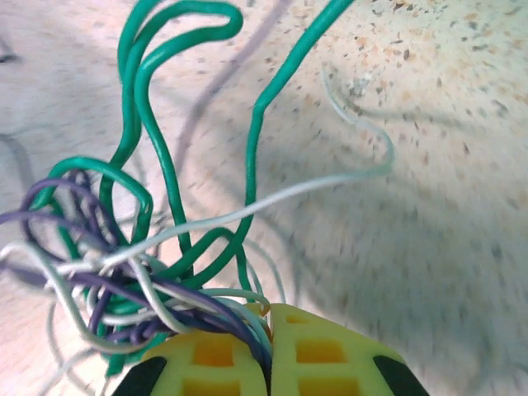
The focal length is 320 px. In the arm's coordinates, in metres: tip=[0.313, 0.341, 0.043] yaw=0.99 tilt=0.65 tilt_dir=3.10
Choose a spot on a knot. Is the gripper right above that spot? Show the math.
Knot: at (115, 280)
Spot straight below the gripper: (301, 298)
Error right in the picture ≈ -0.023 m
Error up in the picture ≈ 0.015 m
Picture right, in the arm's axes = (cos(yaw), sin(yaw)) = (cos(0.99), sin(0.99)) = (0.549, 0.836)
Picture up, in the arm's axes = (-sin(yaw), cos(yaw)) = (-0.836, 0.549)
Move = error right × picture right + error up × picture up = -0.023 × (0.549, 0.836) + 0.015 × (-0.836, 0.549) = (-0.025, -0.011) m
New position = tip + move = (0.313, 0.341) + (-0.025, -0.011) = (0.288, 0.330) m
Distance to move = √((-0.025)² + (-0.011)²) = 0.027 m
Lined up (within 0.02 m)? 0.027 ≥ 0.02, so no
